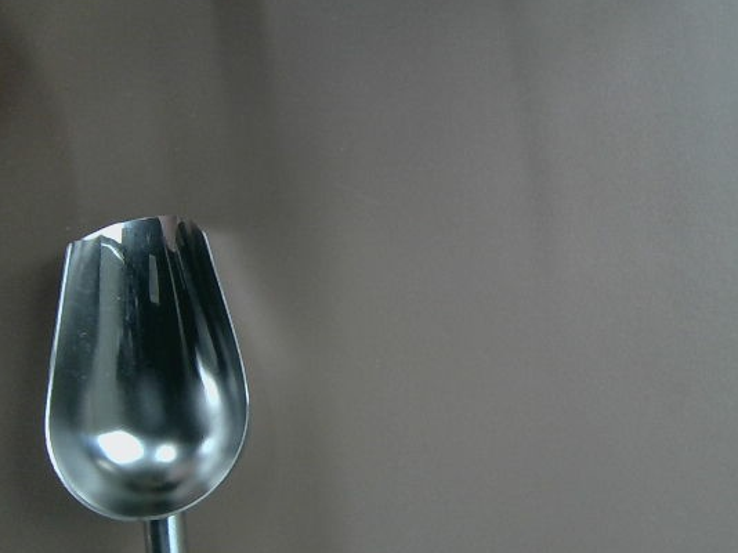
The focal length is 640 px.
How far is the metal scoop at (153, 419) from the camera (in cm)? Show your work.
True size ≈ 9.3 cm
Edge pixels: (46, 411), (246, 426)
Apparent size = √((246 − 46)² + (426 − 411)²) = 201 px
Depth = focal length × true size / apparent size = 640 × 9.3 / 201 = 29.6 cm
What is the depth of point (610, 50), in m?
0.331
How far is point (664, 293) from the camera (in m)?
0.338
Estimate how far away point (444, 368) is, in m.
0.340
